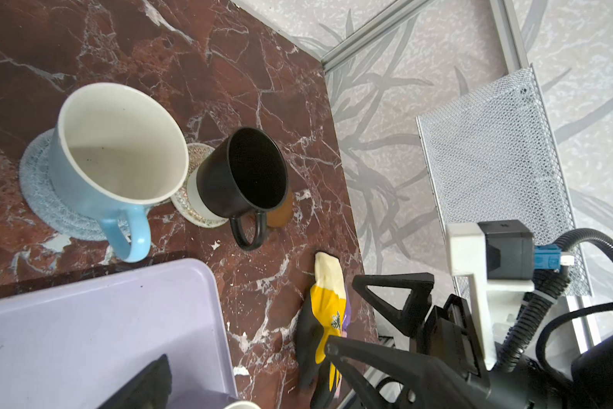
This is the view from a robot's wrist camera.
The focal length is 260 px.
**Question:** With 0.18 metres more along my pointing direction, would I still be short of the black mug at pixel (241, 155)? (Y/N)
**Answer:** Y.

**Question:** Which way must you shift to be aligned with the blue mug at pixel (114, 116): left or right?
**Answer:** From what I can see, left.

**Question:** What distance lies between the round coaster at pixel (76, 225) and the tips of the gripper, in m?
**Answer:** The gap is 0.252 metres.

**Question:** Tell me the sideways offset of the black mug at pixel (241, 155) relative to the end effector. I need it in m.
**Answer:** About 0.064 metres left, I think.

**Question:** Would the blue mug at pixel (114, 116) remain out ahead of the end effector after it moves 0.2 metres forward? (Y/N)
**Answer:** N.

**Question:** in gripper frame, up/down to the blue mug at pixel (114, 116), in m?
**Answer:** Go 0.066 metres up.

